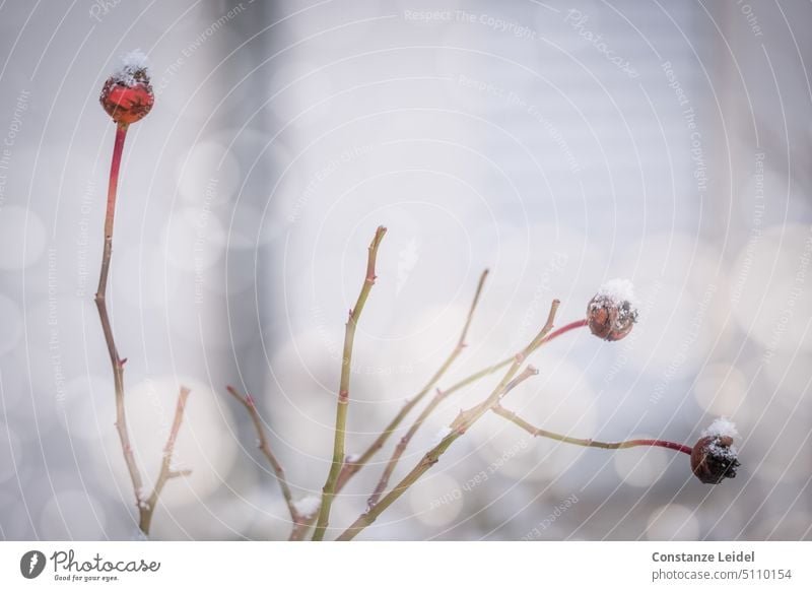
how long is the snow cap on rose hip at 128,90 actually, not in the image
Give it in centimetres.
Answer:
A ruler laid along the snow cap on rose hip at 128,90 would read about 1.8 centimeters.
need width of the snow cap on rose hip at 128,90
Give it in centimetres.
Answer:
The breadth of the snow cap on rose hip at 128,90 is about 1.2 centimeters.
How long is the bare twig at 108,327, as best you can tell, in centimetres?
Answer:
Taking its longest dimension, the bare twig at 108,327 measures about 10.0 centimeters.
how far is it the bare twig at 108,327 to the snow cap on rose hip at 128,90
Give it in centimetres.
Answer:
As the crow flies, the bare twig at 108,327 to the snow cap on rose hip at 128,90 is 5.7 centimeters.
